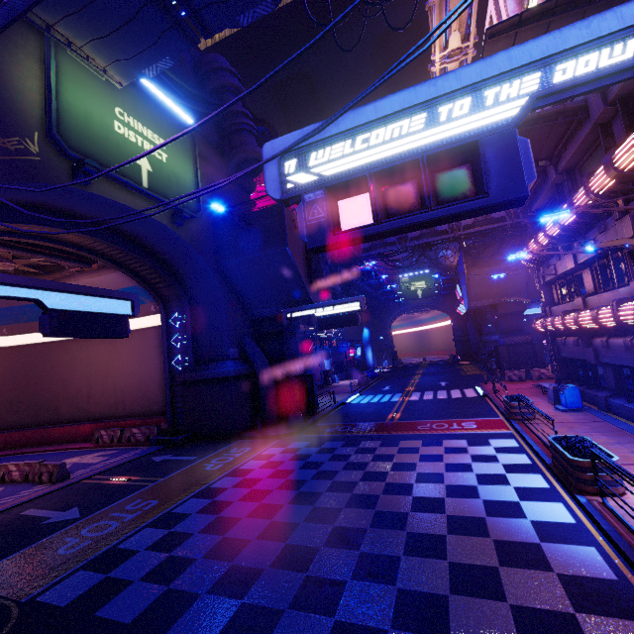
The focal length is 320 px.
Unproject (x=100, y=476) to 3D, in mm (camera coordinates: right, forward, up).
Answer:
(-9911, 14516, -7326)

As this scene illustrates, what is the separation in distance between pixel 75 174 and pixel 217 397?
13.1 metres

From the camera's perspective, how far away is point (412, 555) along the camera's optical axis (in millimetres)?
6695

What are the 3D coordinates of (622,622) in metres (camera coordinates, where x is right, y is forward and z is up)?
(4.51, 4.68, -4.51)

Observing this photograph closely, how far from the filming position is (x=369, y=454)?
13.3 m

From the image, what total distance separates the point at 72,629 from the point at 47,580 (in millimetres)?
2399

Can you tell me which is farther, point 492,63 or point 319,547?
point 319,547

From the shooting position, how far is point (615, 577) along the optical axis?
552 cm

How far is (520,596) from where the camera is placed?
210 inches

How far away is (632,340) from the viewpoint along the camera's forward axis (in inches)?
470

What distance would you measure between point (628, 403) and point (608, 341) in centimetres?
262

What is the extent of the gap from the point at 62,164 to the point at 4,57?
11.4 ft

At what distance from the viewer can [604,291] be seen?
539 inches

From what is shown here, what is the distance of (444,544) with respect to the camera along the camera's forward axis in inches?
273

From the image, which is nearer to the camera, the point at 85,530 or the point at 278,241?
the point at 85,530

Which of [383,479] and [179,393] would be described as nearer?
[383,479]

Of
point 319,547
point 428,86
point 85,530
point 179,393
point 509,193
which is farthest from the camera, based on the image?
point 179,393

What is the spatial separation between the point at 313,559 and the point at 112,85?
19377 mm

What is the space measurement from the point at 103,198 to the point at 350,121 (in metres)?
13.9

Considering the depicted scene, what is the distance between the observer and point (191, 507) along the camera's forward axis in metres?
10.2

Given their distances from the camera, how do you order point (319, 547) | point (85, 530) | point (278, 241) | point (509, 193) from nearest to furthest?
point (509, 193) → point (319, 547) → point (85, 530) → point (278, 241)

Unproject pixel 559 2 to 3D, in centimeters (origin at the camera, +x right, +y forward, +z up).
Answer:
(641, 839, 833)

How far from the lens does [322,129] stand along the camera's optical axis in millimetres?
2891
